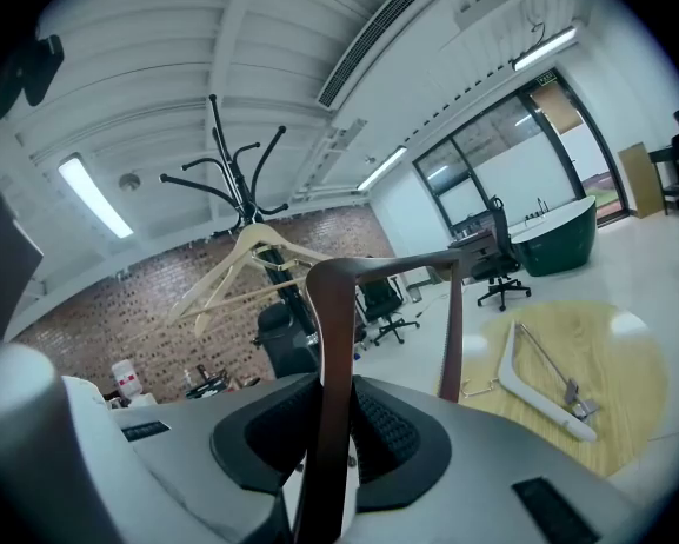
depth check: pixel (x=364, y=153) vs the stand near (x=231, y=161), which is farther Pixel (x=364, y=153), it's more distant.
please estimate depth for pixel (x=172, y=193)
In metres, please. I'd say 2.94 metres.
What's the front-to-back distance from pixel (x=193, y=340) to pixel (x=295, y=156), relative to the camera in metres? Roughly 0.91 metres farther from the camera.
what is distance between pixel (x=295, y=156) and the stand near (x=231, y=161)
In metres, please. Around 4.11 metres.
